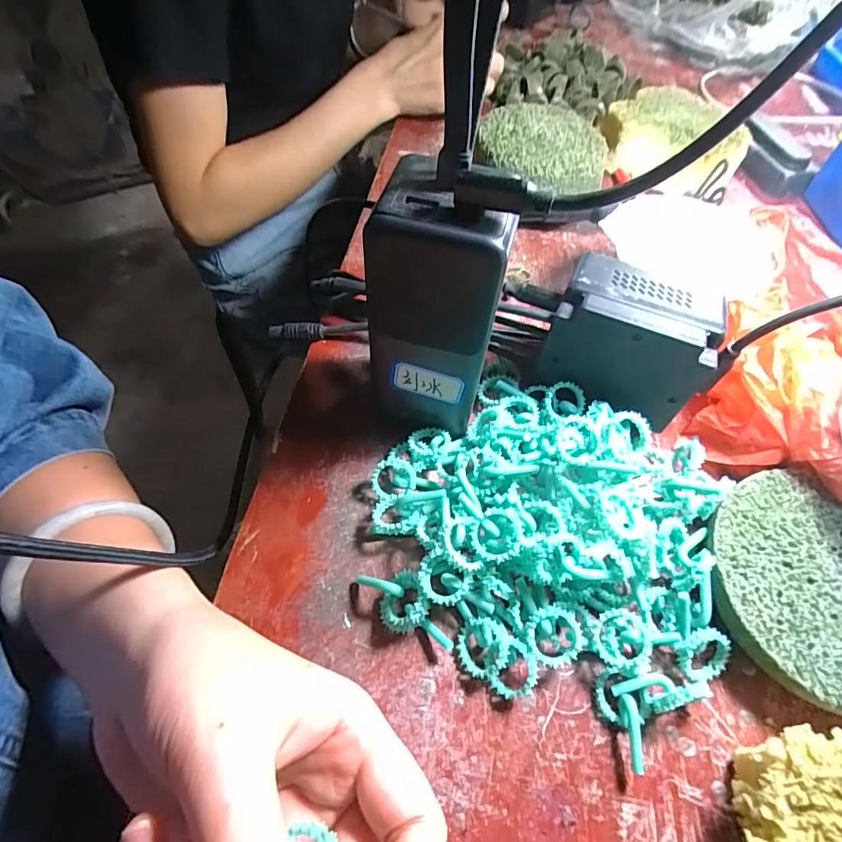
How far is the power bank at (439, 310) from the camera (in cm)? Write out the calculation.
Edges: (436, 163), (379, 403)
Actual size ≈ 11.7 cm
Size in the image = sqrt((436 - 379)^2 + (403 - 163)^2) = 247 px
Focal length ≈ 480 px
Depth = focal length * actual size / size in the image = 480 * 11.7 / 247 = 22.7 cm
